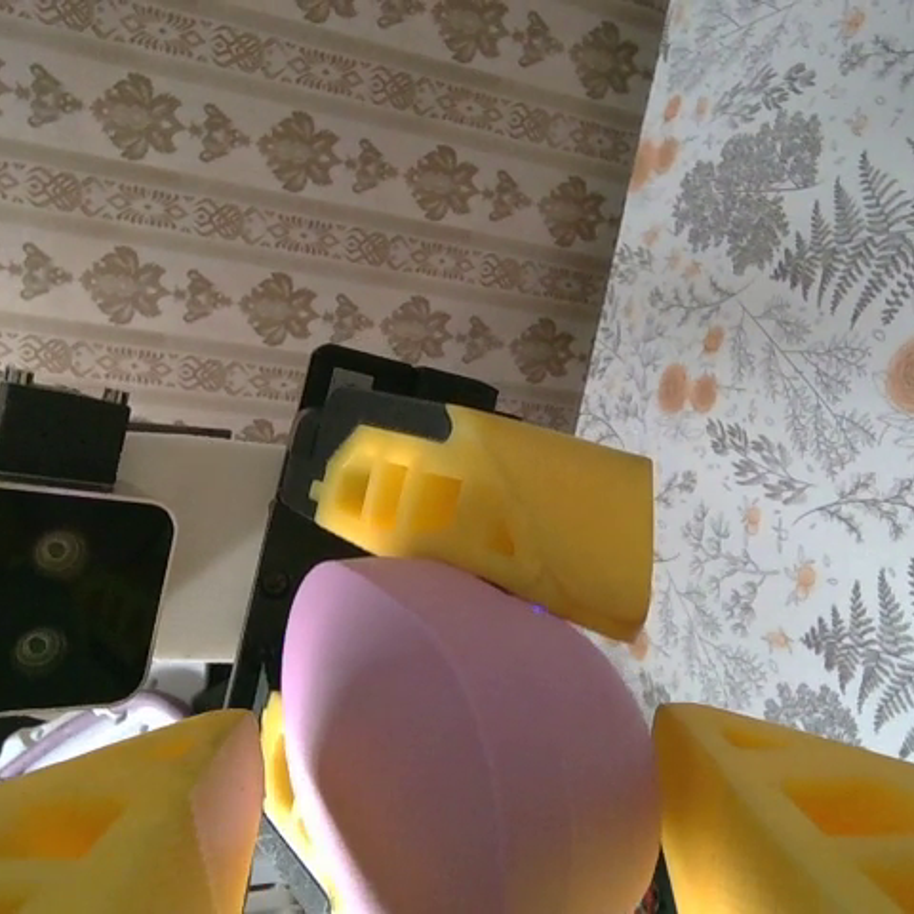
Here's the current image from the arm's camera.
How far are the tips of the gripper jaws from the case at (471, 745)? In m, please.
Answer: 0.016 m
